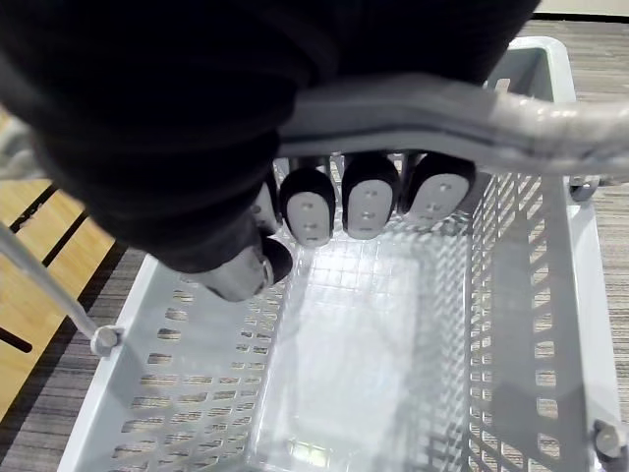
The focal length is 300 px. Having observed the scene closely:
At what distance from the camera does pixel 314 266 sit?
41.2 cm

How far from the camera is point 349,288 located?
1.286 ft

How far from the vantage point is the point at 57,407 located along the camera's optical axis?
1.945 feet

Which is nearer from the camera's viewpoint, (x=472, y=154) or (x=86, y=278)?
(x=472, y=154)

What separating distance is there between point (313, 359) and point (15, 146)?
1.108 ft

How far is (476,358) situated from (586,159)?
29.8 cm

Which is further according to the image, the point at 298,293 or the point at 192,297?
the point at 298,293

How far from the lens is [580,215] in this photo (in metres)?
0.161

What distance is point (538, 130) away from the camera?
0.062 metres

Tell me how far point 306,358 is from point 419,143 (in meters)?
0.329

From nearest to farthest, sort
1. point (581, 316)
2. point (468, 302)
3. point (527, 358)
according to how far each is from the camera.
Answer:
point (581, 316) → point (527, 358) → point (468, 302)

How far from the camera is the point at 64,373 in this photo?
63.2cm

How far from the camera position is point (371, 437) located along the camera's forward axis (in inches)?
12.63

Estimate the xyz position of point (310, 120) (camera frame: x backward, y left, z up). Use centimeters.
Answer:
(-6.8, -0.1, 2.9)

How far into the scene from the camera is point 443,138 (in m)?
0.067

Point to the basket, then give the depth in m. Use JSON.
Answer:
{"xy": [535, 324], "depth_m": 0.176}

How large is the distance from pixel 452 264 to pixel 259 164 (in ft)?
1.208

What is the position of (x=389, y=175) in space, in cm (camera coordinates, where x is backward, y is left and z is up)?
(-8.5, -2.4, 2.1)
